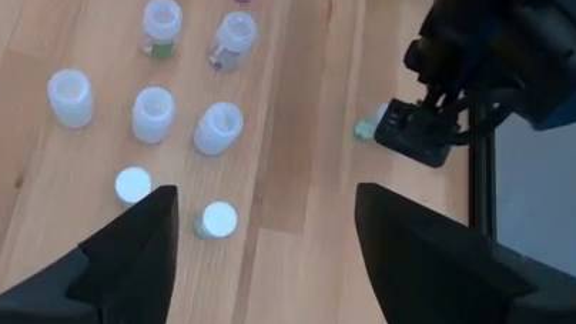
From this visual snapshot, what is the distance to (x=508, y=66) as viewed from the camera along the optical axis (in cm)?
30.1

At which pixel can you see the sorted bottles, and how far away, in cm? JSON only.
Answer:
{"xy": [154, 110], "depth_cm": 35.5}

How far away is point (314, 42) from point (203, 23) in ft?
0.479

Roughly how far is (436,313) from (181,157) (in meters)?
0.355

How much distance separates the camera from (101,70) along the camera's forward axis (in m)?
0.405

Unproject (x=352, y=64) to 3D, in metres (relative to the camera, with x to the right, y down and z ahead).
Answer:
(0.074, -0.114, 0.553)

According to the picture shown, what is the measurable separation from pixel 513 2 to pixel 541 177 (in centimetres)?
172.0

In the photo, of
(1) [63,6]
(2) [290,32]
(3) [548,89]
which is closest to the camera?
(3) [548,89]

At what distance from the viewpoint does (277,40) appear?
0.476 metres

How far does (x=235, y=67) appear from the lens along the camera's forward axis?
1.461 ft

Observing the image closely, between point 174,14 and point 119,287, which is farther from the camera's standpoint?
point 174,14

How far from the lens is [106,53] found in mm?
410

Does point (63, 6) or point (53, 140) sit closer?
point (53, 140)

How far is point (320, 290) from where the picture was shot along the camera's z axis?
479 mm

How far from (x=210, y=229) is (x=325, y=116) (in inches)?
8.93

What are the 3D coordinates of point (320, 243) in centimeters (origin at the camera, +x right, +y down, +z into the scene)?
(3.0, 8.2, 49.0)

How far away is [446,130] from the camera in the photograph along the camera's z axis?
0.367 m

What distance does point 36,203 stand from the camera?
0.361m
